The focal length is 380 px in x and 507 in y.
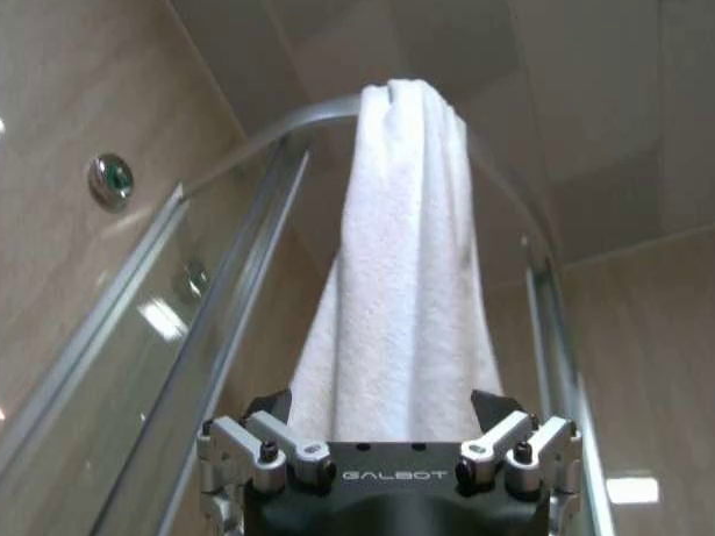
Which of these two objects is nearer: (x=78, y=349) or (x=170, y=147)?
(x=78, y=349)

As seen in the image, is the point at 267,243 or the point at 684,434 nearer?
the point at 267,243

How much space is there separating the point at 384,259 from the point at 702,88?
1.074m

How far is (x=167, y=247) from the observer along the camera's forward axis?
967 mm

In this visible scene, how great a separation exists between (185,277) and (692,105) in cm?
140.3

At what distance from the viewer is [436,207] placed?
467mm

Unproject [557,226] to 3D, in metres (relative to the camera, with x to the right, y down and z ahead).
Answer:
(0.674, -0.106, 1.261)

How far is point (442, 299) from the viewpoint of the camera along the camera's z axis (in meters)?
0.370

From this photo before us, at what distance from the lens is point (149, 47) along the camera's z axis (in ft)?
3.484

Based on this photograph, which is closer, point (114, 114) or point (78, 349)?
point (78, 349)

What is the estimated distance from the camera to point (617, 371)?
105.6 cm

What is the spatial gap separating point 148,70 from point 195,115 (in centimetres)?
15.2

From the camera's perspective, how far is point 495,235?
51.65 inches

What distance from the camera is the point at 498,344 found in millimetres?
1320

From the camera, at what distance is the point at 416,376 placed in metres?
0.351

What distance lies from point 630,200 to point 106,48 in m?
1.523

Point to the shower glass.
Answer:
(194, 295)

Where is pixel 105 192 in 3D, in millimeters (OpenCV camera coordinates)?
(-587, -132, 880)
